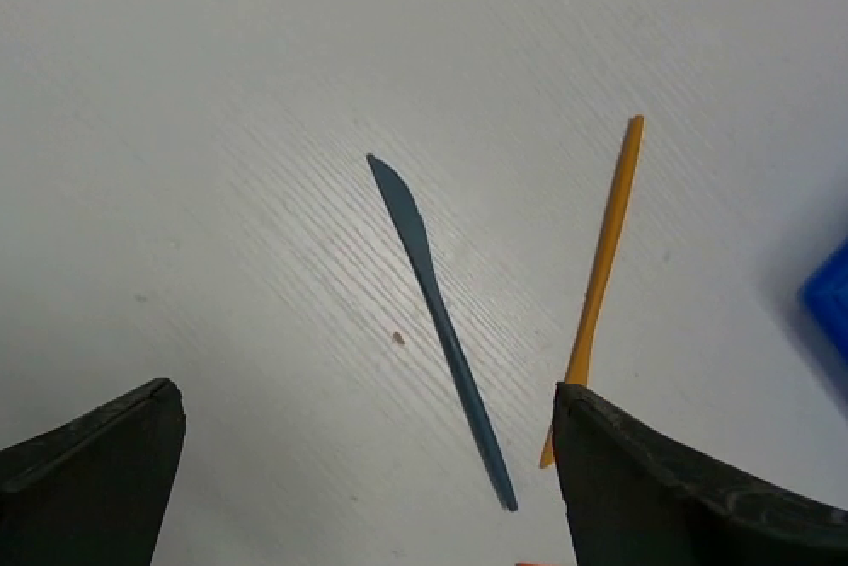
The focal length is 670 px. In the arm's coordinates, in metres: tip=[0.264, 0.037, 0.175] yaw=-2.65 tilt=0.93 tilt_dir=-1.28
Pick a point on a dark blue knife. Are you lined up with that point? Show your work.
Dark blue knife: at (399, 203)
Where the gripper would land if lowered straight down: (288, 363)
Gap right in the image ≈ 0.053 m
Gap up in the image ≈ 0.077 m
Image right, in the arm's axes = (cos(yaw), sin(yaw)) = (cos(-2.65), sin(-2.65)) = (-0.882, -0.472)
Image up, in the arm's axes = (-sin(yaw), cos(yaw)) = (0.472, -0.882)
Move = gap right × image right + gap up × image up = 0.053 × (-0.882, -0.472) + 0.077 × (0.472, -0.882) = (-0.010, -0.093) m
New position = tip + move = (0.264, 0.037) + (-0.010, -0.093) = (0.254, -0.056) m
Distance to move = √((-0.010)² + (-0.093)²) = 0.094 m
Lined up (within 0.02 m)? 0.094 ≥ 0.02, so no
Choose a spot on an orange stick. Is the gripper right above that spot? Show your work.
Orange stick: at (630, 149)
Where the gripper would land if lowered straight down: (288, 363)
Gap right in the image ≈ 0.176 m
Gap up in the image ≈ 0.111 m
Image right, in the arm's axes = (cos(yaw), sin(yaw)) = (cos(-2.65), sin(-2.65)) = (-0.882, -0.472)
Image up, in the arm's axes = (-sin(yaw), cos(yaw)) = (0.472, -0.882)
Move = gap right × image right + gap up × image up = 0.176 × (-0.882, -0.472) + 0.111 × (0.472, -0.882) = (-0.103, -0.181) m
New position = tip + move = (0.264, 0.037) + (-0.103, -0.181) = (0.161, -0.144) m
Distance to move = √((-0.103)² + (-0.181)²) = 0.208 m
Lined up (within 0.02 m)? 0.208 ≥ 0.02, so no
